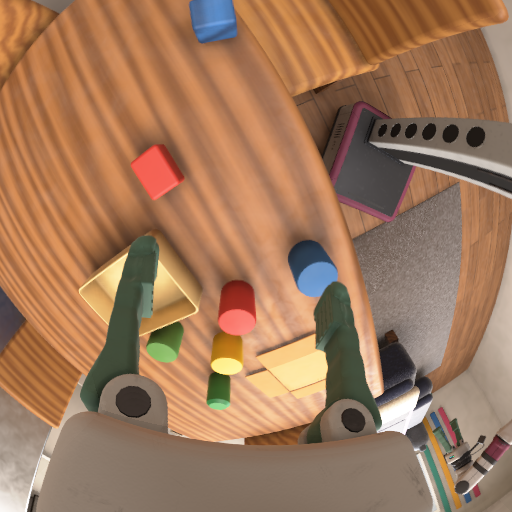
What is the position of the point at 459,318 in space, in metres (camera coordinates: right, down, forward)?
(2.200, 0.676, 1.695)

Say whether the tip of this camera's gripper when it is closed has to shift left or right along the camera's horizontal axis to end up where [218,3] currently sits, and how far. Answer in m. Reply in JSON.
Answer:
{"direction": "left", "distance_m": 0.034}

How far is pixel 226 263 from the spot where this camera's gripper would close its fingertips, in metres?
0.216

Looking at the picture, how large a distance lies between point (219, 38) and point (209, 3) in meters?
0.054

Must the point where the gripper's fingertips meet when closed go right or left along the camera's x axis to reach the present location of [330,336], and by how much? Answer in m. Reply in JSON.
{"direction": "right", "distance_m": 0.046}

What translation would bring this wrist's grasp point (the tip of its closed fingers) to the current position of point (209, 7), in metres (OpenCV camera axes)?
(-0.044, -0.290, 0.004)

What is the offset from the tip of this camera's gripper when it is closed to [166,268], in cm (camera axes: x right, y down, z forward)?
(-11.1, 0.2, 15.1)

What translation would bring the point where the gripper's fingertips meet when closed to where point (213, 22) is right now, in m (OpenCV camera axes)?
(-0.038, -0.269, 0.016)

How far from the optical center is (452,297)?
149.8cm

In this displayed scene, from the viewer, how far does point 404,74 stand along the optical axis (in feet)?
2.444

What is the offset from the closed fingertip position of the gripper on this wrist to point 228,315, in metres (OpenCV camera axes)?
(-0.030, 0.068, 0.170)

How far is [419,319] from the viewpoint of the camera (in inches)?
61.77

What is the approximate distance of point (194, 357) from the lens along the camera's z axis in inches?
17.87

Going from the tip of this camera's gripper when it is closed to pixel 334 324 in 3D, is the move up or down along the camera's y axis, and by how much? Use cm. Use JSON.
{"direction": "down", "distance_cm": 2.0}

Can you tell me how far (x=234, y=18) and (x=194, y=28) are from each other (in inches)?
1.78

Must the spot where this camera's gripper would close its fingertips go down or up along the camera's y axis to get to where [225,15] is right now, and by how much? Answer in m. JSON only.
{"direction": "up", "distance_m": 0.277}

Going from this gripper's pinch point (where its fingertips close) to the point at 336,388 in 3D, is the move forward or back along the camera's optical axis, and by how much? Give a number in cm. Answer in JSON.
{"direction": "back", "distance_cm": 5.9}

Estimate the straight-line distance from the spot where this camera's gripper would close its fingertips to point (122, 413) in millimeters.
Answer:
102

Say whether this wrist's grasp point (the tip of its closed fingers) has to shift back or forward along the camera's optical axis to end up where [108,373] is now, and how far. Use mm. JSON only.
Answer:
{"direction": "back", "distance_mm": 86}
